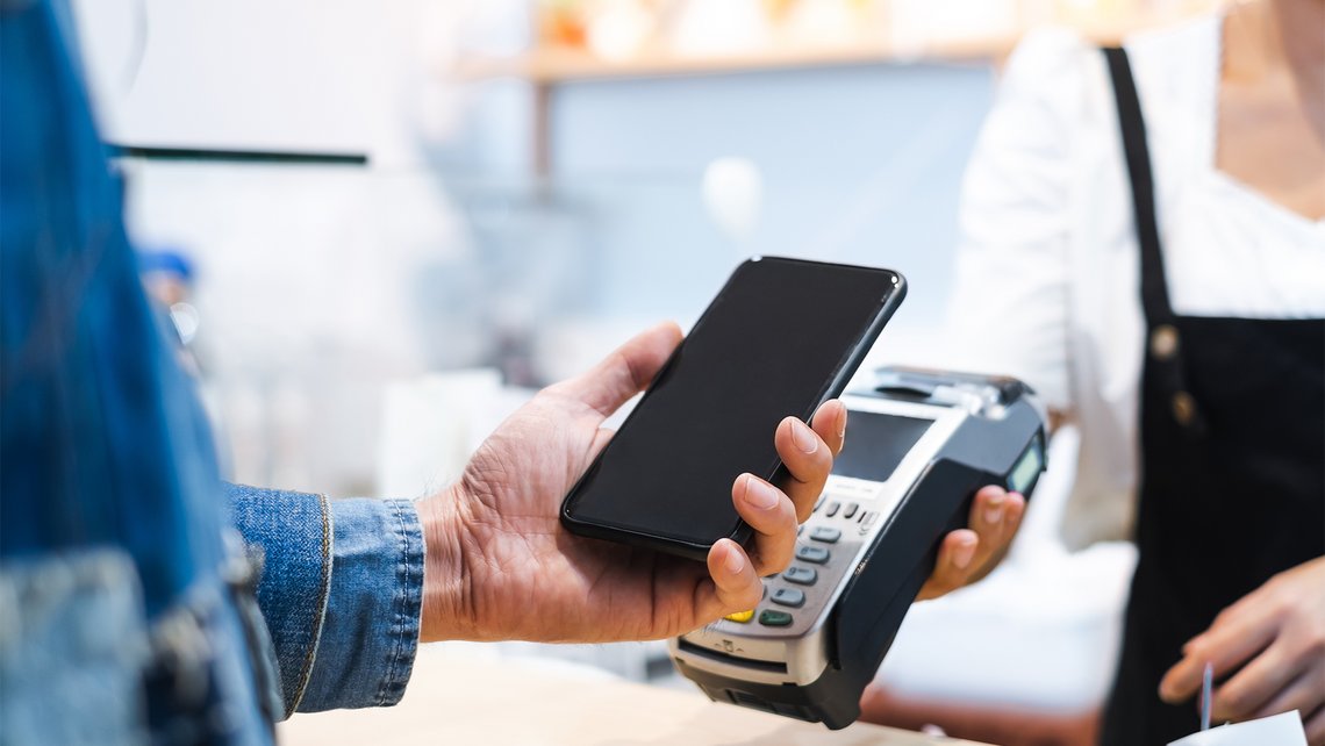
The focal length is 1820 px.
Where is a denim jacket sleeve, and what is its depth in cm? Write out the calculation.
Position in the image: (335, 594)
Endpoints: (303, 493), (370, 705)
Apparent size = sqrt((370 - 303)^2 + (705 - 493)^2) = 222 px
Real size: about 8.5 cm
Depth = focal length * real size / apparent size = 1820 * 8.5 / 222 = 69.7 cm
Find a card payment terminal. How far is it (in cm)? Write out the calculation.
Position in the image: (868, 542)
Endpoints: (740, 704), (997, 378)
Apparent size = sqrt((997 - 740)^2 + (704 - 378)^2) = 415 px
Real size: about 16.4 cm
Depth = focal length * real size / apparent size = 1820 * 16.4 / 415 = 71.9 cm
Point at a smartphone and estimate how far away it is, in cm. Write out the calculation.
Position in the image: (731, 403)
Endpoints: (602, 538), (857, 267)
Apparent size = sqrt((857 - 602)^2 + (538 - 267)^2) = 372 px
Real size: about 14.7 cm
Depth = focal length * real size / apparent size = 1820 * 14.7 / 372 = 71.9 cm
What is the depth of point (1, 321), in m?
0.439
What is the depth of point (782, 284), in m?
0.752
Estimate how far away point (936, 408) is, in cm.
76.1
